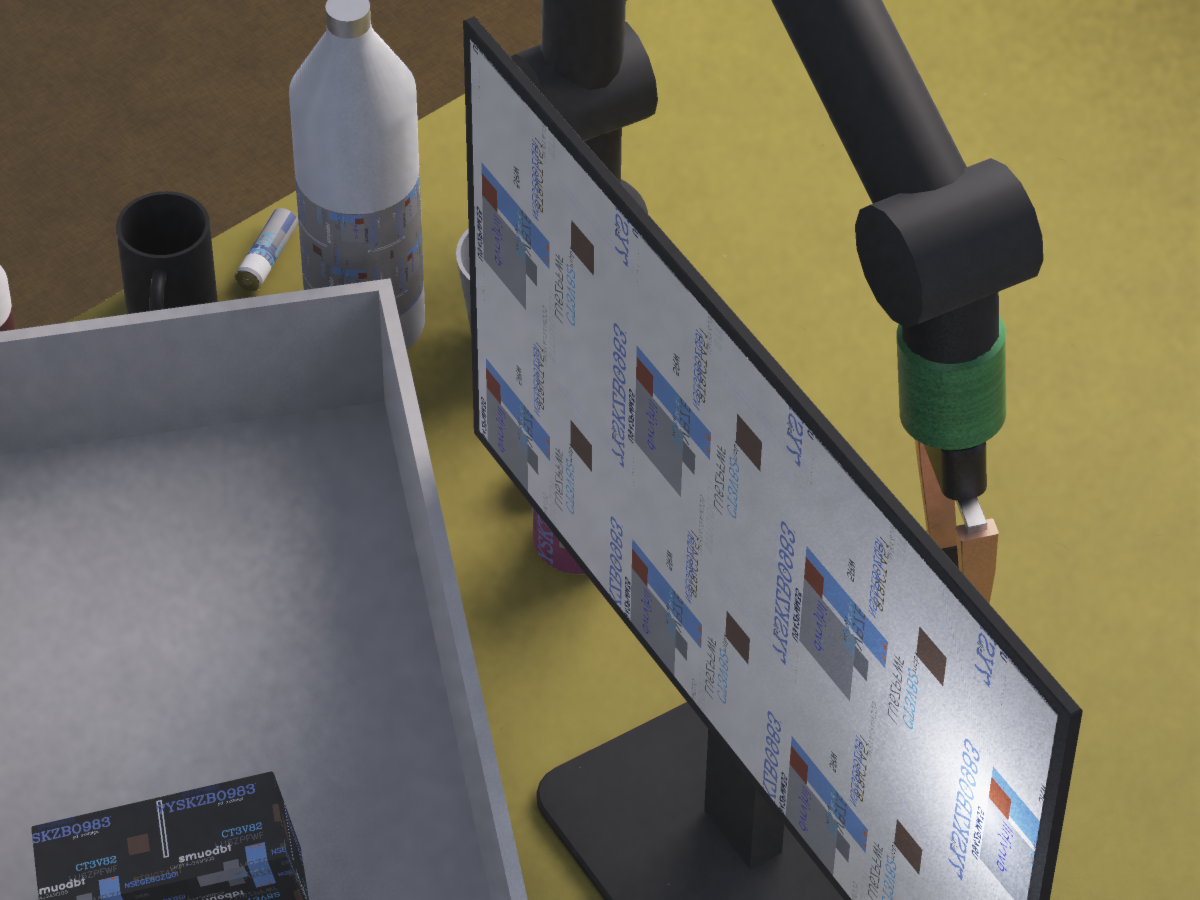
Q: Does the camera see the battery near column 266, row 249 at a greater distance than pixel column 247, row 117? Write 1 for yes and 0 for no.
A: 0
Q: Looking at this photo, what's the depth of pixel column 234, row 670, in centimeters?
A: about 257 cm
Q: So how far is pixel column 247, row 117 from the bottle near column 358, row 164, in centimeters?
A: about 145 cm
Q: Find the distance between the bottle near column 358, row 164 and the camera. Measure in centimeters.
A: about 260 cm
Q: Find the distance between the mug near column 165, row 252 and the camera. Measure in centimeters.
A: about 279 cm
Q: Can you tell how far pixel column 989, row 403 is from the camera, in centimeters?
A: about 227 cm
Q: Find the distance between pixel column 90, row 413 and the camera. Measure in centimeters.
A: about 268 cm
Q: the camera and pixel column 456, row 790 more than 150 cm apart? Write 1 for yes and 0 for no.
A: 1
